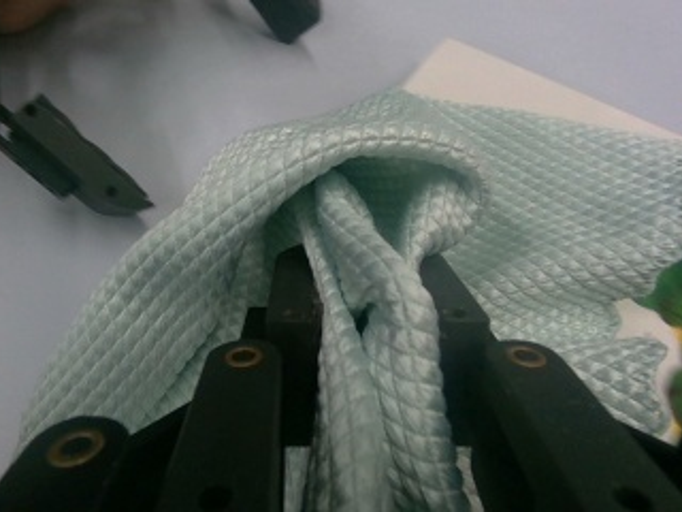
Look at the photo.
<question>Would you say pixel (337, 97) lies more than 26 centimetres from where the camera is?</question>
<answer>No.</answer>
